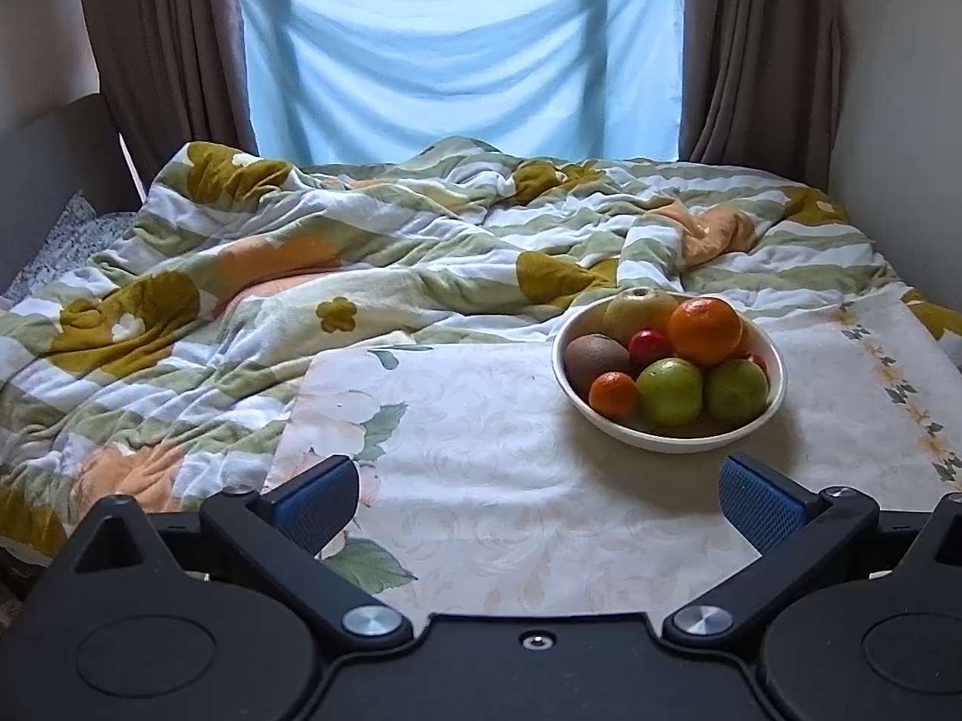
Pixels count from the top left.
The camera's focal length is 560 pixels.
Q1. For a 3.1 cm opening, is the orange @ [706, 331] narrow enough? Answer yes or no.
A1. no

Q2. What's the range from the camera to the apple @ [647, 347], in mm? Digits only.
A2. 437

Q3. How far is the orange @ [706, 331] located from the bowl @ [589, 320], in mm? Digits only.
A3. 127

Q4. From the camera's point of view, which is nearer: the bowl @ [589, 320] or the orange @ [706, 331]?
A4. orange

